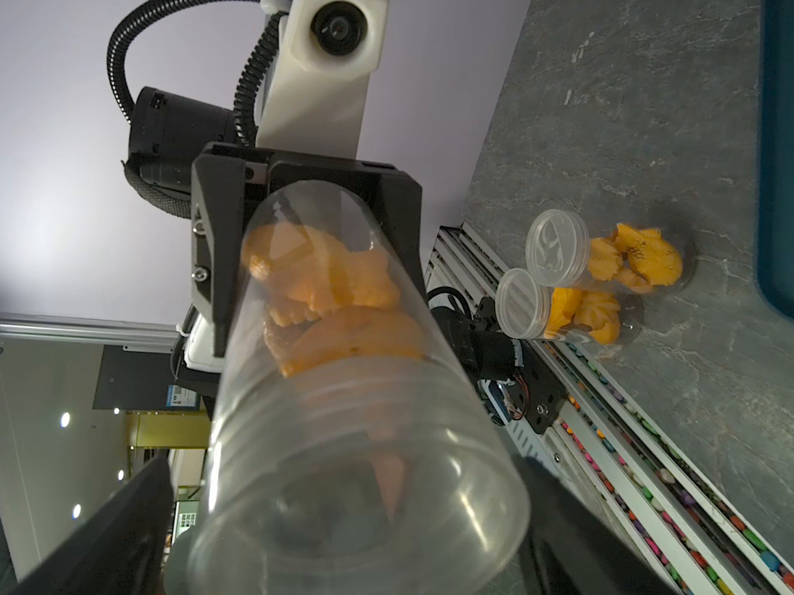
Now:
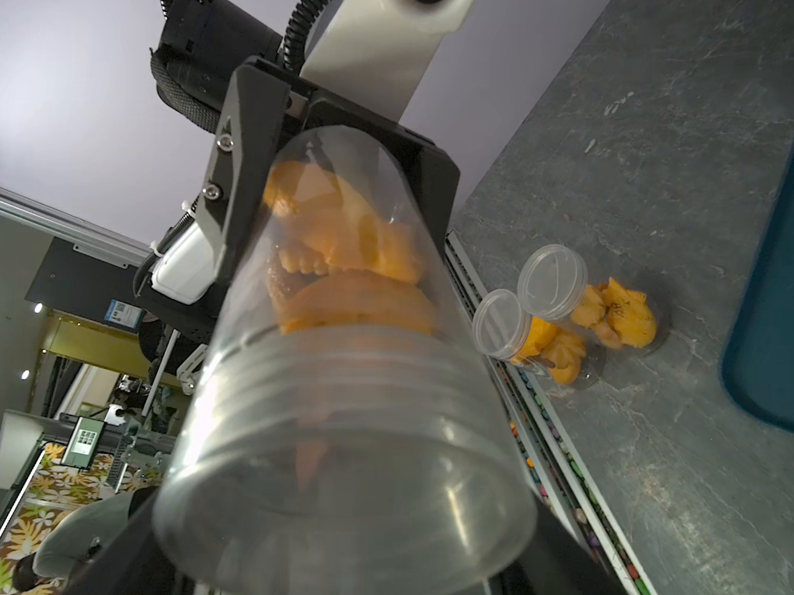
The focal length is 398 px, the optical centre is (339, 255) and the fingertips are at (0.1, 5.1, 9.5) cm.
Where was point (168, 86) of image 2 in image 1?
[143, 190]
